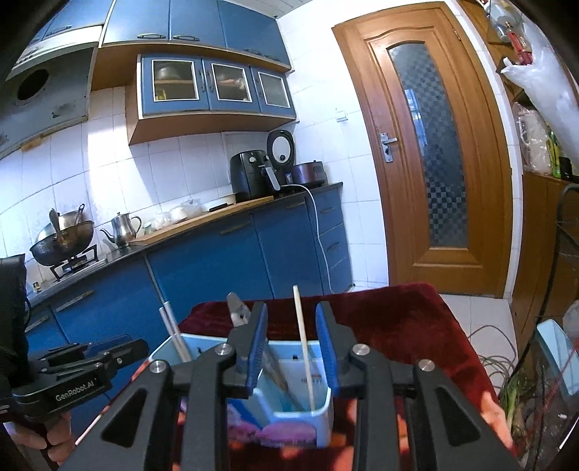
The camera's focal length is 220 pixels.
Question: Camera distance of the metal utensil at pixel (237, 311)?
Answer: Approximately 20.5 cm

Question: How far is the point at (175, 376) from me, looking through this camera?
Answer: Approximately 6.7 cm

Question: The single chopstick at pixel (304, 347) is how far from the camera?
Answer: Approximately 19.3 cm

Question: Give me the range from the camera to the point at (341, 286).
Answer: Approximately 152.9 cm

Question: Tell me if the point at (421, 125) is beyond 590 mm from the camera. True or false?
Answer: True

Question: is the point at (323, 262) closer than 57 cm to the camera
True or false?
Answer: False

